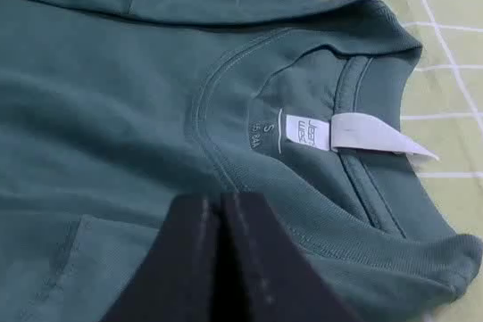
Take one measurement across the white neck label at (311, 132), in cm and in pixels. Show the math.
True span: about 2.1 cm
Edge pixels: (282, 125), (329, 137)
Span in the image = sqrt((329 - 282)^2 + (137 - 125)^2) = 49 px
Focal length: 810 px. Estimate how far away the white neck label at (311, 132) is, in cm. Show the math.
Depth = focal length * true span / span in the image = 810 * 2.1 / 49 = 34.7 cm
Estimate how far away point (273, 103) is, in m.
0.377
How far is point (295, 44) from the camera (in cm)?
41.7
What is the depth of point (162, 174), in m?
0.334
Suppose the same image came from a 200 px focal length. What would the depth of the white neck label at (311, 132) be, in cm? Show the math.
Depth = focal length * true span / span in the image = 200 * 2.1 / 49 = 8.6 cm
